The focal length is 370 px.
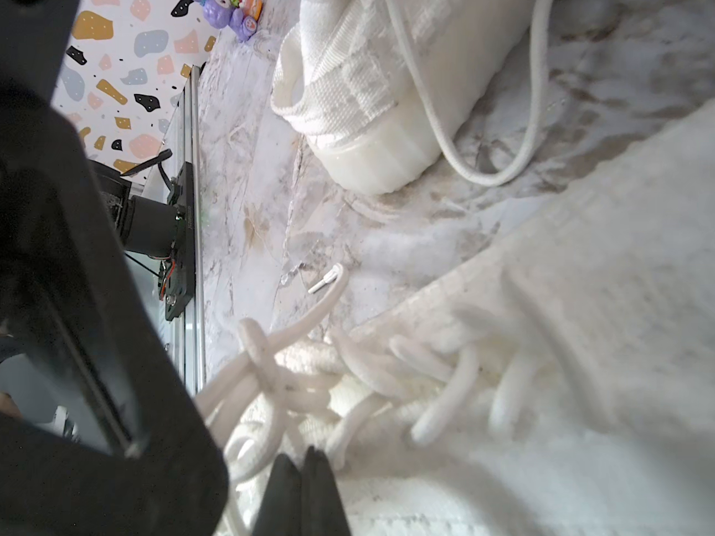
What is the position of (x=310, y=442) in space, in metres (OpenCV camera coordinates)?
(-0.013, 0.043, 0.099)

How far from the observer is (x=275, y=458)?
0.318 feet

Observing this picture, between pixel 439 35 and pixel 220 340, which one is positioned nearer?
pixel 439 35

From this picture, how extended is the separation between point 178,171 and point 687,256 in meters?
0.56

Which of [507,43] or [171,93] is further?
[171,93]

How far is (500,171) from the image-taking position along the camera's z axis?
0.15 metres

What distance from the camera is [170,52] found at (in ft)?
1.84

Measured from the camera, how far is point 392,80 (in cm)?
13.7

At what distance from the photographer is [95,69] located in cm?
54.7

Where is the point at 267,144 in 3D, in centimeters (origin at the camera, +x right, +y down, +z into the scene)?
(-8.0, -10.1, 31.5)

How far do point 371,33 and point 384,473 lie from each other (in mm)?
129

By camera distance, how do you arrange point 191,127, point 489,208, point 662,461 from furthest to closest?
point 191,127 → point 489,208 → point 662,461

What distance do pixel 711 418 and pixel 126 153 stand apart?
826mm

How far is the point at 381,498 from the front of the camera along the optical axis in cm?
10.8

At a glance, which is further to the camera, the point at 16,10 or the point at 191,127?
the point at 191,127

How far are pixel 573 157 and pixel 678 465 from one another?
91 mm

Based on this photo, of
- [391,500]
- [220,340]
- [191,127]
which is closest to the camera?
[391,500]

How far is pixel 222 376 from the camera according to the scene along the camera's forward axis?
0.09 m

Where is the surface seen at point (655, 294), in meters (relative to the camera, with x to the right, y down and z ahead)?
(0.058, 0.005, 0.084)

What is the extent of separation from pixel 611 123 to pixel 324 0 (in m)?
0.11

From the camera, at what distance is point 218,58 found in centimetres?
48.2

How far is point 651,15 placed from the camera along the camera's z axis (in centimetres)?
12.7

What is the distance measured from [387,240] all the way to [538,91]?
8.4 cm
